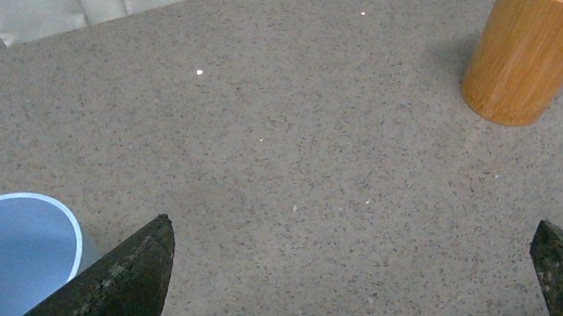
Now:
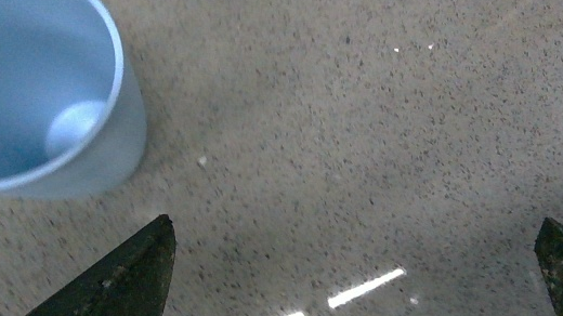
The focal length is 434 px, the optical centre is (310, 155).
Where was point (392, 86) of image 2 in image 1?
[337, 240]
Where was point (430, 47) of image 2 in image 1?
[367, 202]
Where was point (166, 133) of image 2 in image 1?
hidden
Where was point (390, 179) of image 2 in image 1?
out of view
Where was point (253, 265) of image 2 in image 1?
out of view
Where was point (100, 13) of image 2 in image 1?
[68, 219]
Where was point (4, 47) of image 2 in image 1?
[10, 254]
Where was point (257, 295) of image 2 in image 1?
out of view
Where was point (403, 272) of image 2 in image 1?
out of view
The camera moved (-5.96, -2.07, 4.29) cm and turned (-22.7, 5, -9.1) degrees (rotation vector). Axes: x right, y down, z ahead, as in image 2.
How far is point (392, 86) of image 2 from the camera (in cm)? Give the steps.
In image 1: (337, 240)
Lens distortion: small
With the camera's turn undone = (337, 240) rotated by (22.7, -5, 9.1) degrees = (299, 67)
Parallax in x = 299 - 392 = -93 px
Pixels from centre = 299 - 310 = -11 px
Depth = (focal length × move right - pixels from centre × move ahead) / parallax = (434 × (-5.96) - (-11) × 4.29) / (-93) = (-2586.64 - (-47.19)) / (-93) = -2539.45 / (-93) = 27.3 cm
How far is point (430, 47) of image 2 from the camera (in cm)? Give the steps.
In image 1: (367, 202)
Lens distortion: small
With the camera's turn undone = (367, 202) rotated by (22.7, -5, 9.1) degrees = (335, 33)
Parallax in x = 335 - 430 = -95 px
Pixels from centre = 335 - 310 = 25 px
Depth = (focal length × move right - pixels from centre × move ahead) / parallax = (434 × (-5.96) - 25 × 4.29) / (-95) = (-2586.64 - 107.25) / (-95) = -2693.89 / (-95) = 28.4 cm
